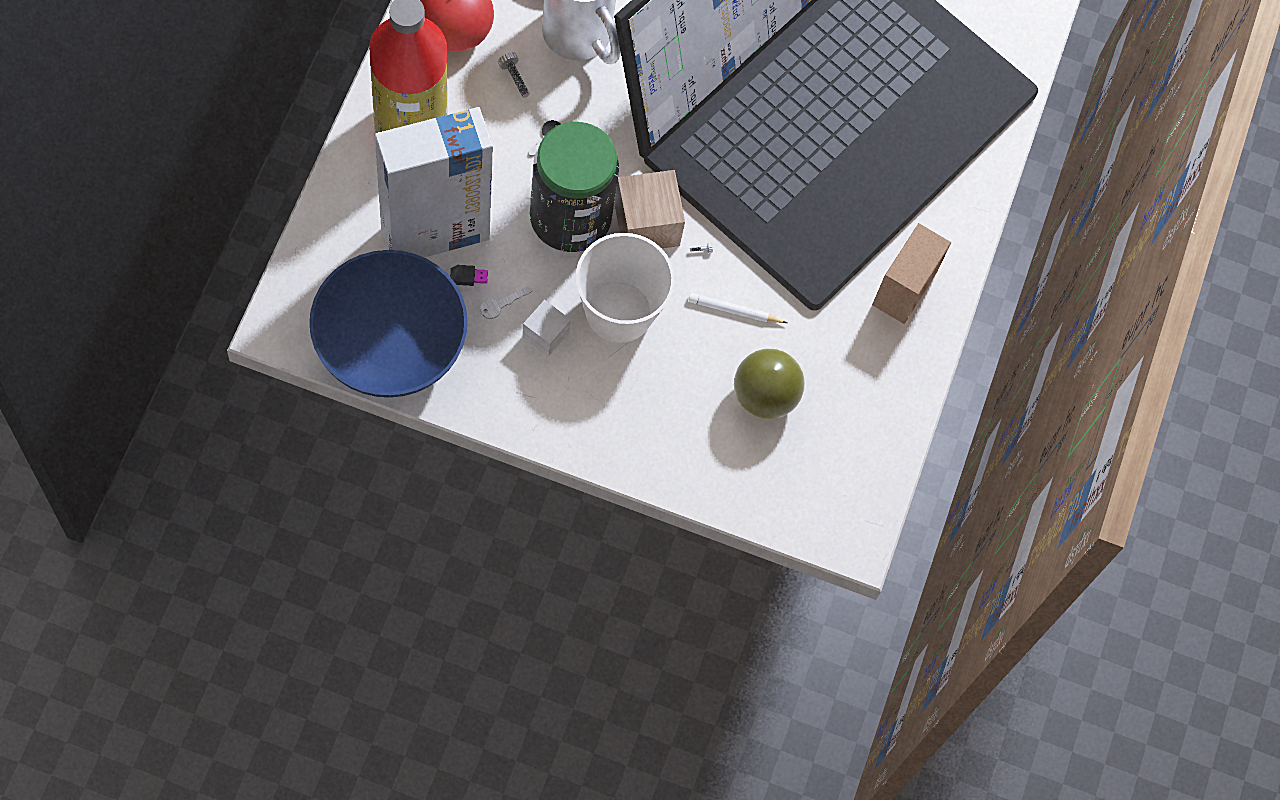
From the camera, how far is the ball @ (769, 383)? Roughly is fine. 205 centimetres
From the camera, how far is the mug @ (581, 29)? Roughly is fine. 216 centimetres
From the camera, how far is the key @ (498, 305)? Roughly is fine. 212 centimetres
From the camera, how far is the cube @ (651, 207)? Roughly is fine. 211 centimetres
From the camera, how far is the point at (1050, 78)? Roughly is fine. 225 centimetres
From the camera, how far is the point at (938, 755)? Roughly is fine. 292 centimetres
